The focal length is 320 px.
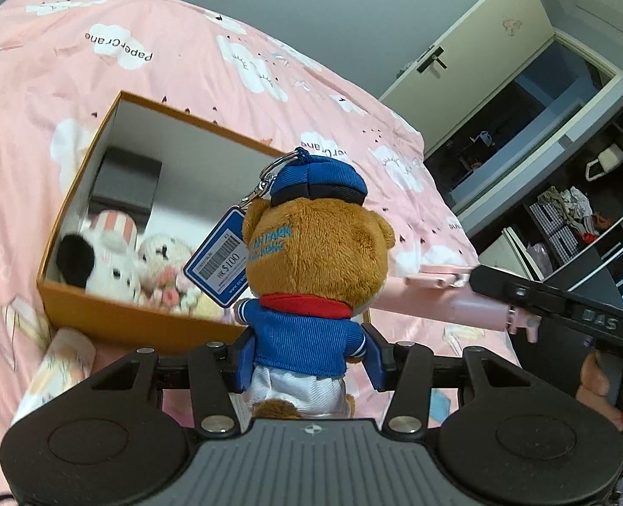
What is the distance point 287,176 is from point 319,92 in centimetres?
101.6

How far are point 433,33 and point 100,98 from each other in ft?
7.217

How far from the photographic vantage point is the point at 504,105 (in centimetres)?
298.7

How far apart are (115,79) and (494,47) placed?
2499 millimetres

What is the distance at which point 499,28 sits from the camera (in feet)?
5.238

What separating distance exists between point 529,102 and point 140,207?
399.1 centimetres

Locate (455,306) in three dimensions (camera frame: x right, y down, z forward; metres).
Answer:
(0.100, 0.037, 0.203)

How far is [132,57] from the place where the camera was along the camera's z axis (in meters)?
0.474

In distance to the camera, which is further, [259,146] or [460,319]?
[259,146]

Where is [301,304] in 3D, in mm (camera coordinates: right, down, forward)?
(-4, 20, 121)

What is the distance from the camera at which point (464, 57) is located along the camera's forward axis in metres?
1.812

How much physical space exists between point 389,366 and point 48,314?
0.255 meters

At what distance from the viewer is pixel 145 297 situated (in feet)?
0.815

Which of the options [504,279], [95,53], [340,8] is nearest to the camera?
[504,279]

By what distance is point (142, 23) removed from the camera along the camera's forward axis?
497mm

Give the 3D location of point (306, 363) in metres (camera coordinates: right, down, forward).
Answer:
(-0.002, 0.042, 0.116)

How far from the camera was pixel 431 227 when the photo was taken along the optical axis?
0.633 m

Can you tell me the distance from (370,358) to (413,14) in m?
2.312

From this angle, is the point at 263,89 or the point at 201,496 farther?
the point at 263,89

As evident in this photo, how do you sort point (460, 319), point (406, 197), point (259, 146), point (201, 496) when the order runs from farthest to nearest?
point (406, 197), point (259, 146), point (460, 319), point (201, 496)

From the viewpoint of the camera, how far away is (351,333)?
0.124 m

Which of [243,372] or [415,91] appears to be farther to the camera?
[415,91]

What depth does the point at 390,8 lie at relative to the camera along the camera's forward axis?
5.180 ft
